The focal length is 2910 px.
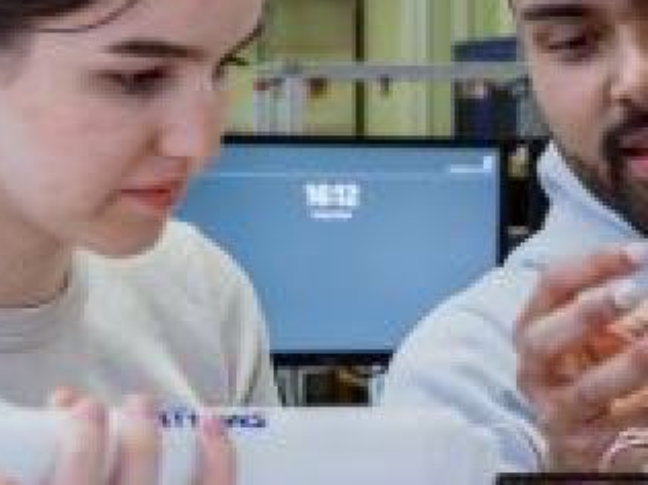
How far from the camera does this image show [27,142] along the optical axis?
1336 millimetres

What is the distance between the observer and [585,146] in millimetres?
1829

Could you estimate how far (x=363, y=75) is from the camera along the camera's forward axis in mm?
4537

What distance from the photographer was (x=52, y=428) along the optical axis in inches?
41.5

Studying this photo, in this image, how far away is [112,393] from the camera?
146 cm

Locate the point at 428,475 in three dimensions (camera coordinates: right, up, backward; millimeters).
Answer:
(40, -89, -1113)

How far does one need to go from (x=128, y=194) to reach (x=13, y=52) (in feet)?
0.27

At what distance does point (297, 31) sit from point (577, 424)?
12272 millimetres

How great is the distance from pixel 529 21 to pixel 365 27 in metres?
12.0

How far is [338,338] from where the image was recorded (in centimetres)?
386

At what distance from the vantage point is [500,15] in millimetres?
12088

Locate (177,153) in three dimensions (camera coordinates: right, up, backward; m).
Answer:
(-0.07, 0.04, -1.34)

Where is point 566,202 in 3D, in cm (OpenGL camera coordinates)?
(16, 3, -191)

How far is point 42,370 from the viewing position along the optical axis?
56.4 inches

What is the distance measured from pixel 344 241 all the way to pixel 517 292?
6.85ft

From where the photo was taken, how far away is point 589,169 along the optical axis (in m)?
1.85

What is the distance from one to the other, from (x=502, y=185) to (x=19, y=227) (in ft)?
8.47

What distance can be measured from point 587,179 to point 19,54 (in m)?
0.61
